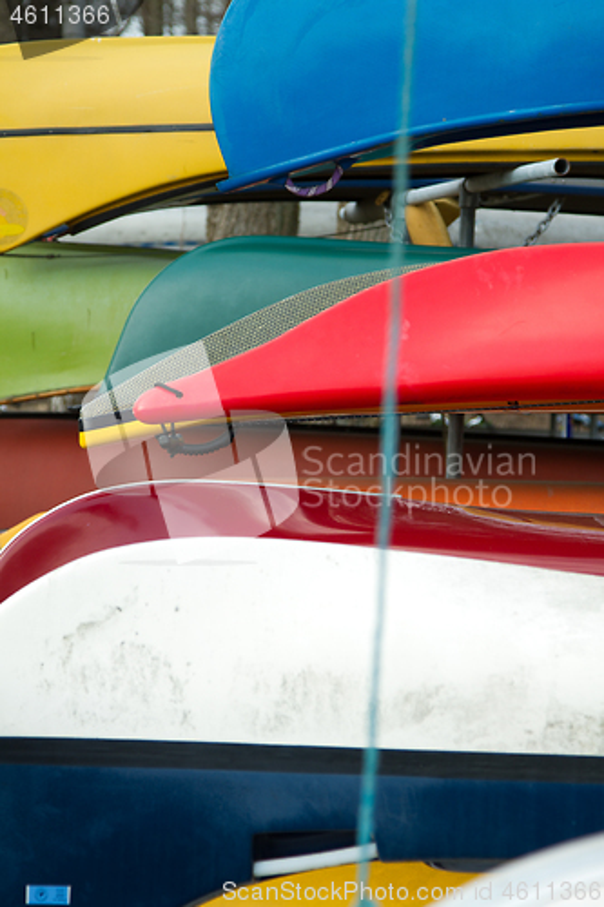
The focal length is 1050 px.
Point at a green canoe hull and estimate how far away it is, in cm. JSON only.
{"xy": [242, 287], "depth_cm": 256.7}
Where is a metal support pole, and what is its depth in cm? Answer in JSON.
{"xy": [490, 180], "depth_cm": 273.2}
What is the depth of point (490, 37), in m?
2.205
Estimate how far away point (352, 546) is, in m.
1.821
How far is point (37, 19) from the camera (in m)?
3.325
